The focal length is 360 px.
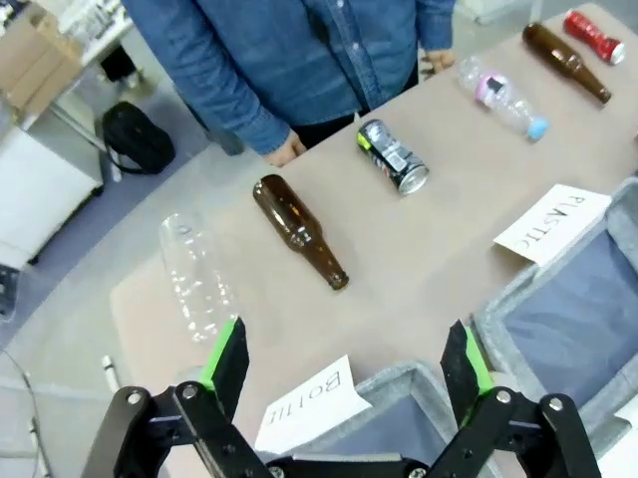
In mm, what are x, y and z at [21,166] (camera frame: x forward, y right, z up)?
(1568, -1740, 454)

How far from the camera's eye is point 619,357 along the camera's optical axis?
32.8cm

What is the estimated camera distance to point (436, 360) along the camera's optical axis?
0.411 metres

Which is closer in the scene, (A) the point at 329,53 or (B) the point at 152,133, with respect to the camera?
(A) the point at 329,53

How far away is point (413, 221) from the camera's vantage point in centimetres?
48.0

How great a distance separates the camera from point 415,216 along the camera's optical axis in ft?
1.579

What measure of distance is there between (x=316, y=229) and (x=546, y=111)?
0.415 m

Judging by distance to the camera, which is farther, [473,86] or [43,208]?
[43,208]

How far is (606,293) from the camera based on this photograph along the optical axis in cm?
36.0

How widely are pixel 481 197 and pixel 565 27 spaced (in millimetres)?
438

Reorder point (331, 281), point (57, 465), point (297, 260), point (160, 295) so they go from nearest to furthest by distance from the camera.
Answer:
point (331, 281)
point (297, 260)
point (160, 295)
point (57, 465)

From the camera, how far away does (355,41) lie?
0.501 m

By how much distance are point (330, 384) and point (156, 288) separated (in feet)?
1.147

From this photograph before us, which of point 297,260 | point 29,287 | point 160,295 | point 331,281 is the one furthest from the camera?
point 29,287

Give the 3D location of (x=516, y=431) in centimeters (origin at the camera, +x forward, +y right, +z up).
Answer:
(8.4, 5.7, -5.4)

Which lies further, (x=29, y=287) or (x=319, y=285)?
(x=29, y=287)

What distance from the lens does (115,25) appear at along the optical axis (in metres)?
1.495

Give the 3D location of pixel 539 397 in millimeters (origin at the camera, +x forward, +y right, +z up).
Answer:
(346, 261, -182)

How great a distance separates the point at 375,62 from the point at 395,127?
134 millimetres

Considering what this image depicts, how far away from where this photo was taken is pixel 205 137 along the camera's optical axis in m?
1.947

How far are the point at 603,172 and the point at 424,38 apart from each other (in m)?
0.425

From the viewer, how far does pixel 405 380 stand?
1.300 ft

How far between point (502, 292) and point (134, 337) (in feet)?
1.826
